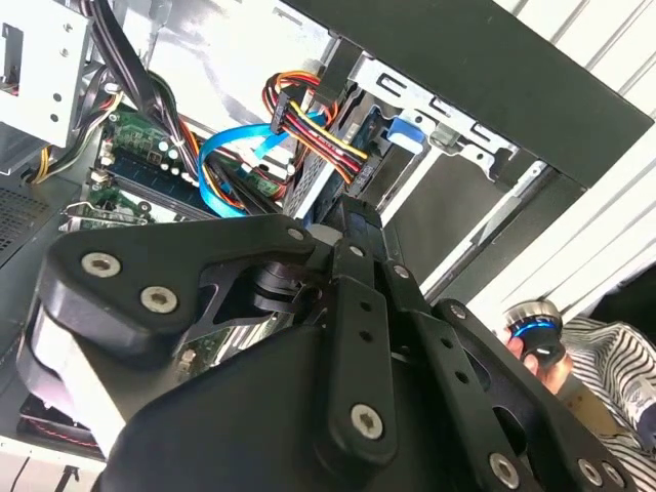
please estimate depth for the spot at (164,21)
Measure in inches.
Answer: 9.7in, roughly.
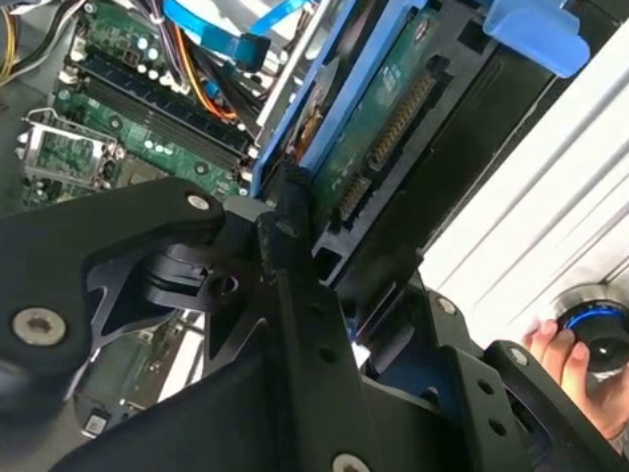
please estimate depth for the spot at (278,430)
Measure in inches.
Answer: 2.7in, roughly.
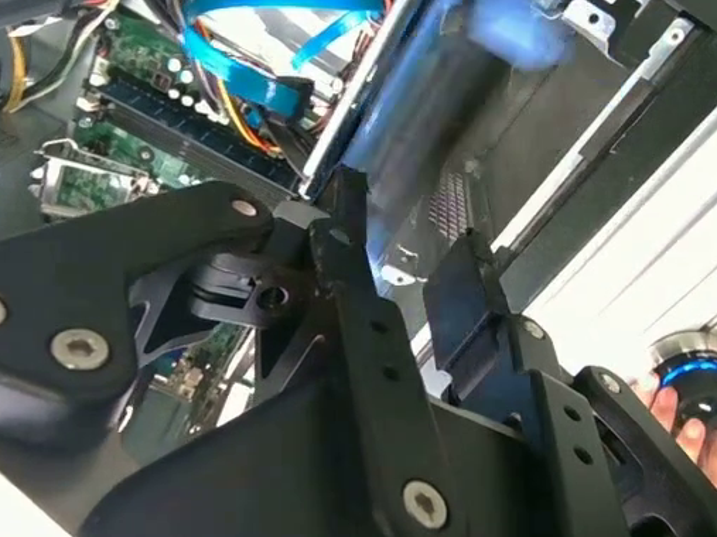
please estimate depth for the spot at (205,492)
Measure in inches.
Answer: 2.4in, roughly.
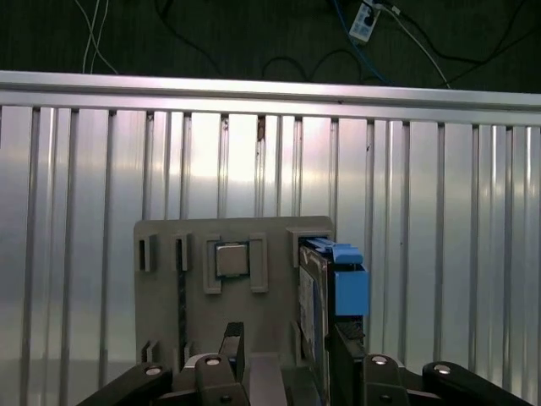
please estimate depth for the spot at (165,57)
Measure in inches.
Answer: 47.1in, roughly.
